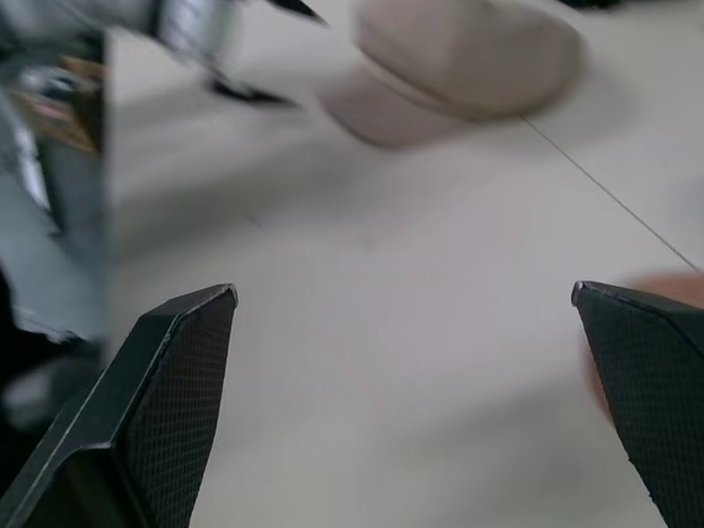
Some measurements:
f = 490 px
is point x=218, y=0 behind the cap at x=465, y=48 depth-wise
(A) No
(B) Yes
(A)
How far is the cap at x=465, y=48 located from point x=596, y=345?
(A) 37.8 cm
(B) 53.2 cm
(A)
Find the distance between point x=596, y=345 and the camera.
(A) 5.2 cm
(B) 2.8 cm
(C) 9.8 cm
(C)
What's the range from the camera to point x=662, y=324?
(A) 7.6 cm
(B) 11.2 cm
(A)
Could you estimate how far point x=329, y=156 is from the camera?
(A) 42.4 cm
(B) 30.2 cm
(A)
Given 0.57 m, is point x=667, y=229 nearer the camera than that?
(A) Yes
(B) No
(A)
